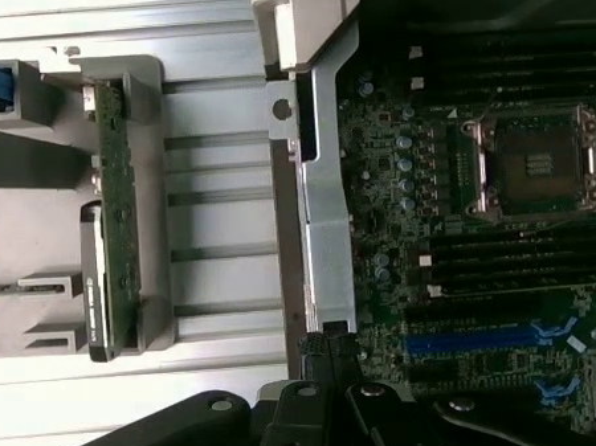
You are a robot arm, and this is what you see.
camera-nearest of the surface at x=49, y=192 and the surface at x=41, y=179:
The surface at x=41, y=179.
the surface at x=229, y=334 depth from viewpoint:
38 cm.
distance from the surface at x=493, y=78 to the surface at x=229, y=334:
25 cm.
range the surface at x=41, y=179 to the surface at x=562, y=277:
34 cm.
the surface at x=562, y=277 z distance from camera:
35 cm.
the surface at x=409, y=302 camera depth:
36 cm.
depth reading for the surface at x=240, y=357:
38 cm.
